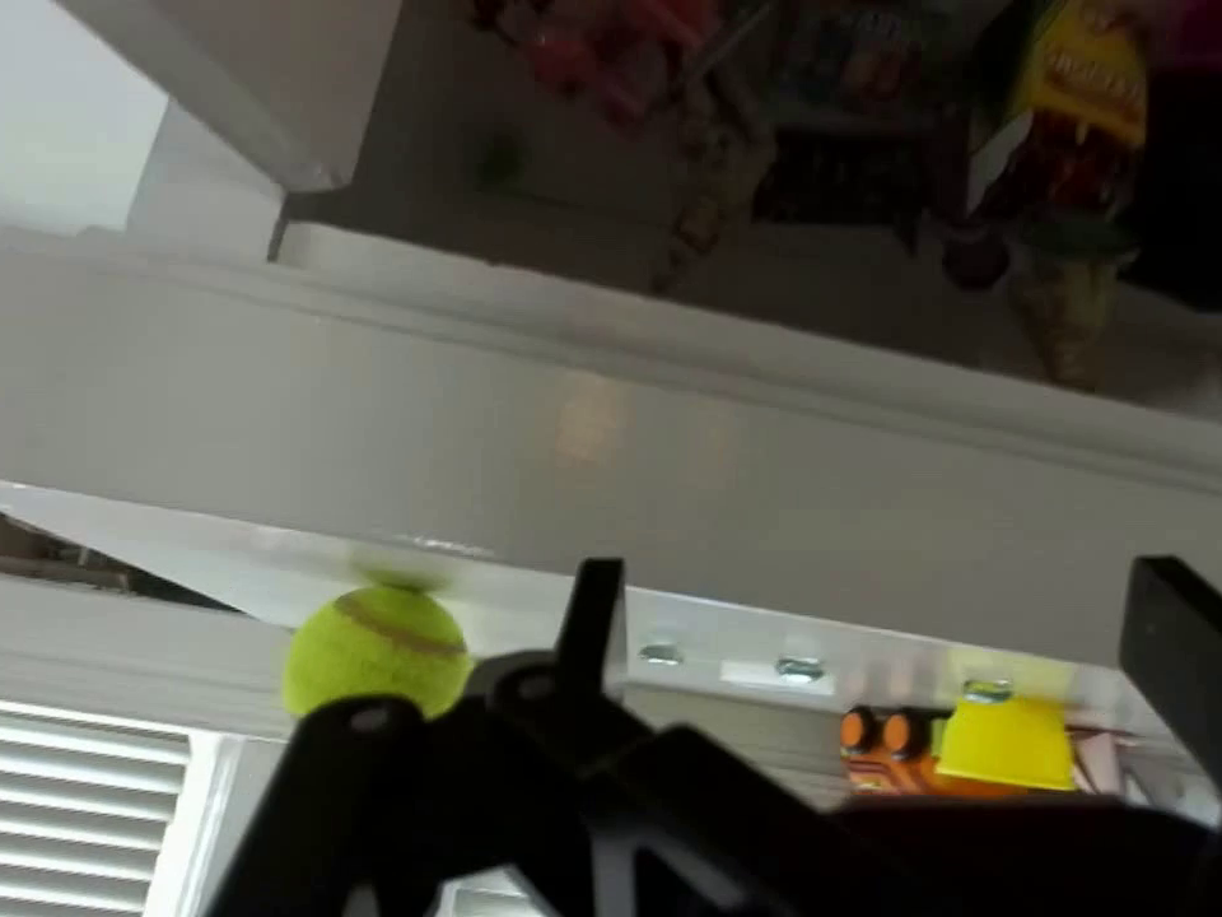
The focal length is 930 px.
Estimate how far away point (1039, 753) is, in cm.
40.9
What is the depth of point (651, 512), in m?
0.276
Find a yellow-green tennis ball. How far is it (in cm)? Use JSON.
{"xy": [377, 645], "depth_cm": 31.9}
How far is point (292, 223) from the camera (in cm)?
29.9
